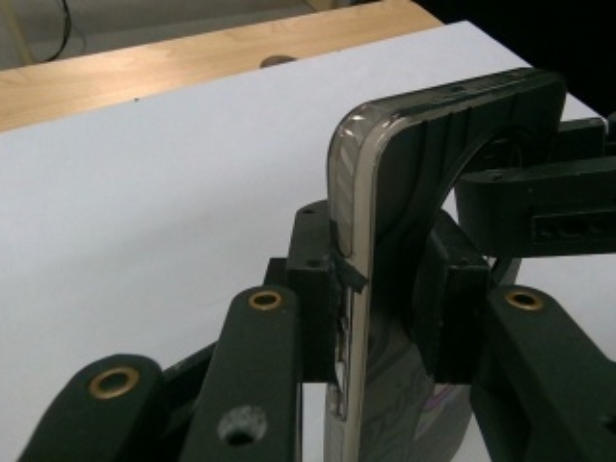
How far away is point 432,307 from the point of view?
8.2 cm

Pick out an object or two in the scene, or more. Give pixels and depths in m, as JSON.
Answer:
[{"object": "phone", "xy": [380, 289], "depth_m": 0.084}]

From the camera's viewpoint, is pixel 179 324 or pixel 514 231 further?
pixel 179 324

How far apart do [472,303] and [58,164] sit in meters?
0.285

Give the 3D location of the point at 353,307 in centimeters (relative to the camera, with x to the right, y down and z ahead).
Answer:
(0.9, 1.5, 8.3)

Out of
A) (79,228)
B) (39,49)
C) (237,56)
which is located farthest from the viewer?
(39,49)

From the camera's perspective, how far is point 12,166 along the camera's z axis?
0.893ft

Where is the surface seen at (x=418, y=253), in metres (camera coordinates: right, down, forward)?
(0.023, 0.005, 0.087)

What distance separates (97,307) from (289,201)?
0.434 feet

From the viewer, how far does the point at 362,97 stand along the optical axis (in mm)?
370

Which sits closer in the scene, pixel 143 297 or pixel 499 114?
pixel 499 114

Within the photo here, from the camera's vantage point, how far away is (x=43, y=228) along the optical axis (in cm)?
24.9

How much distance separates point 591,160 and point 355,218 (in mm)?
51

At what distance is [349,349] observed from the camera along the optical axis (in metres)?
0.086

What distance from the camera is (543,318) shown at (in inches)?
2.68

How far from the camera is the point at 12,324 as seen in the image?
214mm

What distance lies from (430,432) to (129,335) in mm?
157

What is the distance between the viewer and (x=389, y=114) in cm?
7.3
